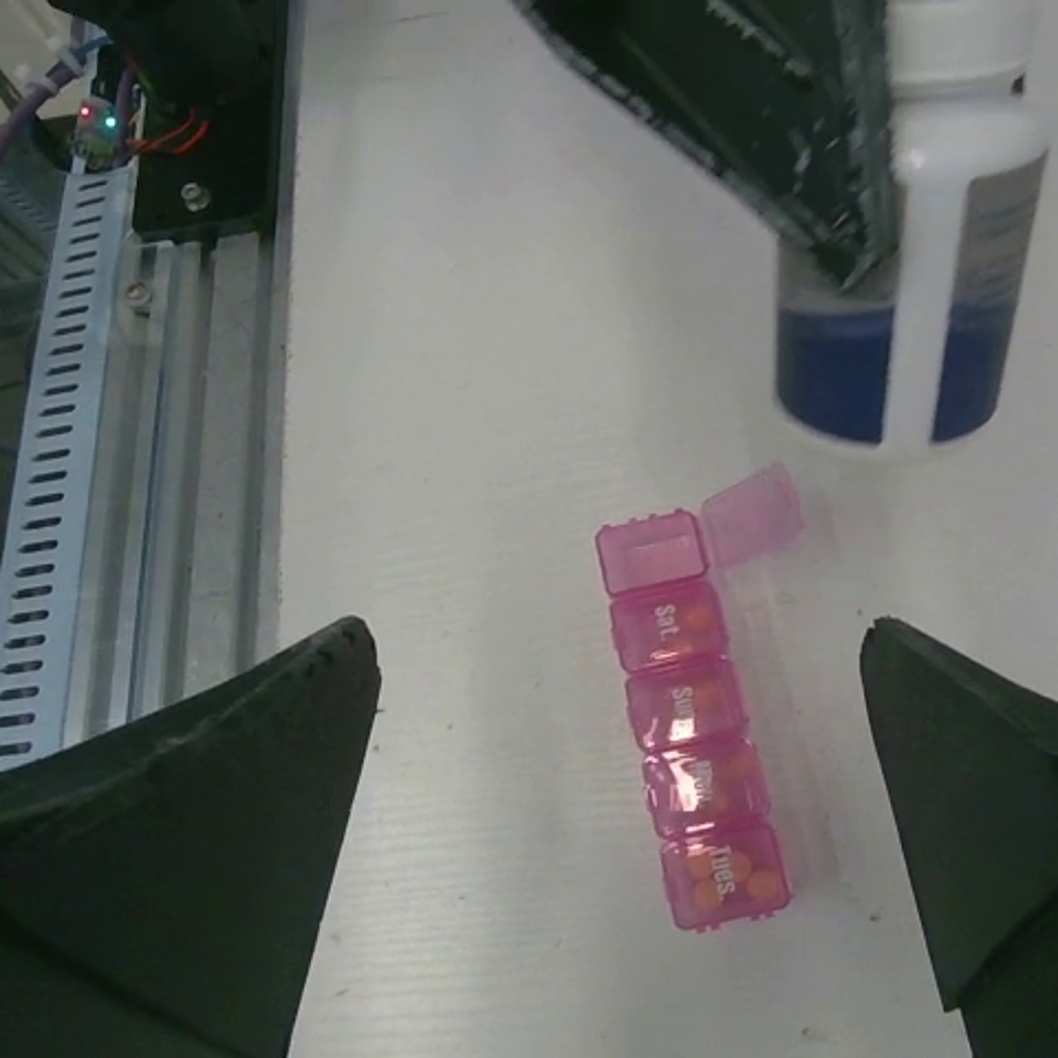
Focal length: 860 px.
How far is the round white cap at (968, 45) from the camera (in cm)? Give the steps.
Actual span ≈ 2.5 cm
Edge pixels: (889, 45), (1032, 45)
Span in the image = 1032 − 889 = 143 px
Distance from the camera = focal length × actual span / span in the image = 860 × 2.5 / 143 = 15.0 cm
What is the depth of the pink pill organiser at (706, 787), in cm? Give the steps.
Actual span ≈ 13.9 cm
Edge pixels: (696, 516), (767, 915)
Span in the image = √((767 − 696)² + (915 − 516)²) = 405 px
Distance from the camera = focal length × actual span / span in the image = 860 × 13.9 / 405 = 29.5 cm
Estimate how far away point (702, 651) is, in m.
0.302
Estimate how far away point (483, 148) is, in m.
0.418
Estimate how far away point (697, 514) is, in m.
0.344
